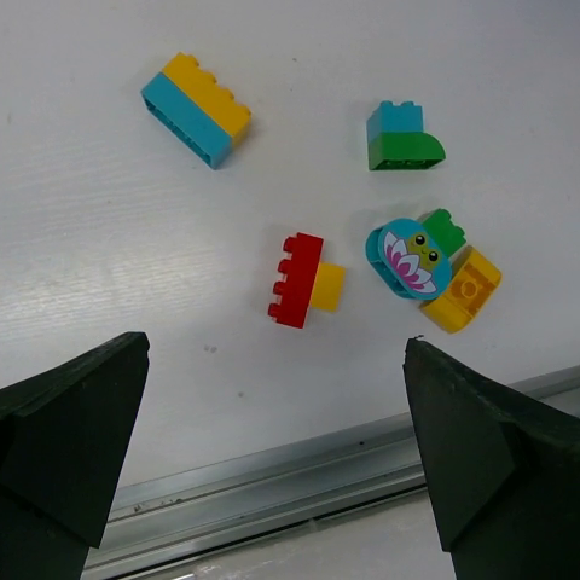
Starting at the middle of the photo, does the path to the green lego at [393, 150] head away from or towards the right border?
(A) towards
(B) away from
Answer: A
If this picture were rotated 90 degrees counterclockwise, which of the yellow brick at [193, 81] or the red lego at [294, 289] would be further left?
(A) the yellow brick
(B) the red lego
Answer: A
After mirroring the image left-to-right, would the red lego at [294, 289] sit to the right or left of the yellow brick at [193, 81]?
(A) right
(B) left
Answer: B
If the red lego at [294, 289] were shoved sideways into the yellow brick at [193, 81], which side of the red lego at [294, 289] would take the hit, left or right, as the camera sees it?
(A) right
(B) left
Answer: B
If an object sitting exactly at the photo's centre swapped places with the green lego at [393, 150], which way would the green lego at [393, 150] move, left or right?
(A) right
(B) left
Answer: B
